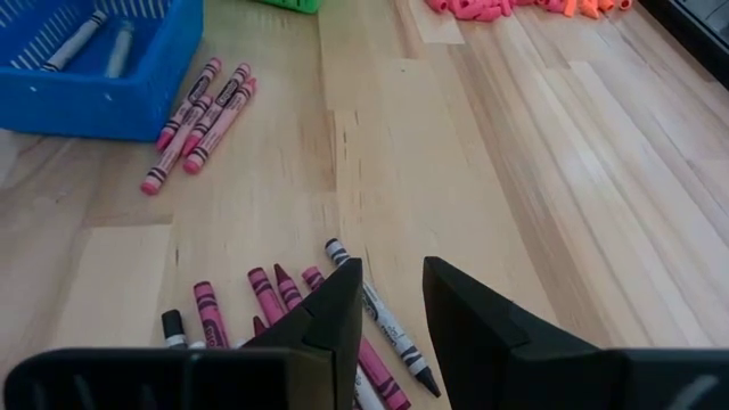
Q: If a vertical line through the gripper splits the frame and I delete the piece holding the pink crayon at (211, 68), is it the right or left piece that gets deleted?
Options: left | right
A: left
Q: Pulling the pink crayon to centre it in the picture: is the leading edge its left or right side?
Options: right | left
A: right
